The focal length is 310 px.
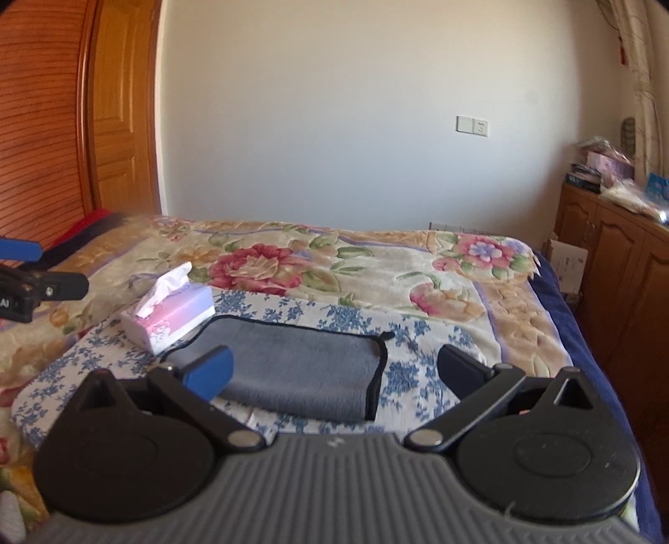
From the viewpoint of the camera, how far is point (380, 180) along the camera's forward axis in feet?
4.78

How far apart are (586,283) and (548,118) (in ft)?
2.69

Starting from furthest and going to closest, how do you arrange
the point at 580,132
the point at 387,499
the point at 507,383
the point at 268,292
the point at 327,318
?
1. the point at 580,132
2. the point at 268,292
3. the point at 327,318
4. the point at 507,383
5. the point at 387,499

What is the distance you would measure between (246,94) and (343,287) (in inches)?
51.41

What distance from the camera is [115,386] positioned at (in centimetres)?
6.5

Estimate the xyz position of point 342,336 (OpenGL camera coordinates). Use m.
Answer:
(0.007, -0.089, -0.441)

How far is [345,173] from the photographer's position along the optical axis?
57.94 inches

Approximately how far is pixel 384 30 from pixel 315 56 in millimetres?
357

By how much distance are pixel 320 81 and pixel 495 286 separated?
4.057ft

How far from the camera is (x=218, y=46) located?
4.122ft

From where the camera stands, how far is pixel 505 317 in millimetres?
525

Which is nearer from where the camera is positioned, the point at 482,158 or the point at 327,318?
the point at 327,318

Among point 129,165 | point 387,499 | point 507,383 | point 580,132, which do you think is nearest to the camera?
point 387,499

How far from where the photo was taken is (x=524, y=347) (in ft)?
1.45

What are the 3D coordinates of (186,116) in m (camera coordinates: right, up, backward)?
(-0.869, 0.910, -1.466)

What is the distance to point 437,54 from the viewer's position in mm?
1124

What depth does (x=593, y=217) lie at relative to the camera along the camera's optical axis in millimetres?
956

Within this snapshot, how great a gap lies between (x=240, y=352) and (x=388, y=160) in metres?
1.26

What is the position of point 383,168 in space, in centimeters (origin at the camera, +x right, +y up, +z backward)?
(22.1, 51.3, -142.5)

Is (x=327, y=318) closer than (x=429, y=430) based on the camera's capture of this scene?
No

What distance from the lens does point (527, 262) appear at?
0.71 m

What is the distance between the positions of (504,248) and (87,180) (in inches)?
51.01

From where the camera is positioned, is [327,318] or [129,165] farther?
[129,165]
